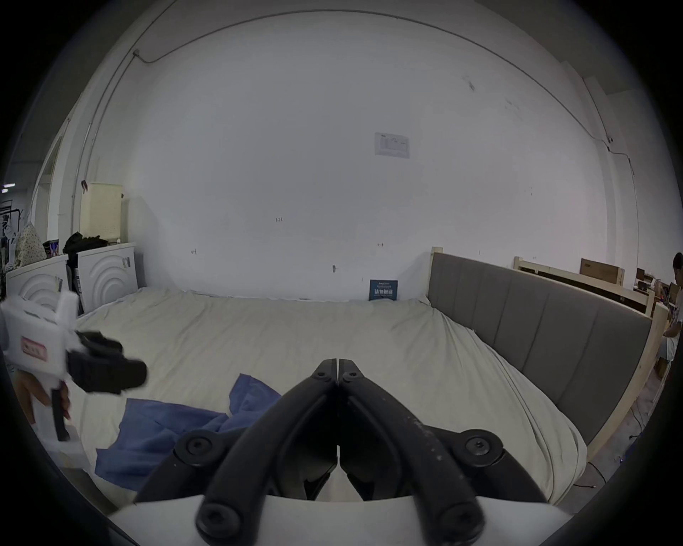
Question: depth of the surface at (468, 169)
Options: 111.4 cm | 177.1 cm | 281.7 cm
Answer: 111.4 cm

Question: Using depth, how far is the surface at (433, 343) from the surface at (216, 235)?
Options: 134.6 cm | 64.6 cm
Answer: 134.6 cm

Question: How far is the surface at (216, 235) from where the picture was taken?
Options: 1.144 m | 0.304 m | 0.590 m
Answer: 1.144 m

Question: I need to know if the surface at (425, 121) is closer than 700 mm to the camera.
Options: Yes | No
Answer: No

